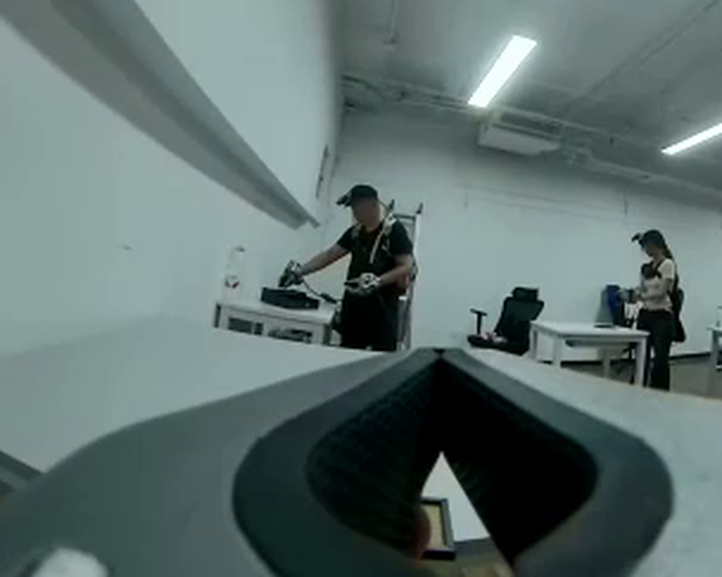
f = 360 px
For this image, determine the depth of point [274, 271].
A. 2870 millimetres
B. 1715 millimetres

A.

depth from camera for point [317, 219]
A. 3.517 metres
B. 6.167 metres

A.

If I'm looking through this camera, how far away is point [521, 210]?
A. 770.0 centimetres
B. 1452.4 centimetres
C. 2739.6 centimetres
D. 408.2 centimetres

D.

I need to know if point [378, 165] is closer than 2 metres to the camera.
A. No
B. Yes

A.

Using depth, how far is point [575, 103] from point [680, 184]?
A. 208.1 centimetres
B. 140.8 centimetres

A.

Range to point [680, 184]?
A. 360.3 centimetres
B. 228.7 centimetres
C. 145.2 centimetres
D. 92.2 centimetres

A.

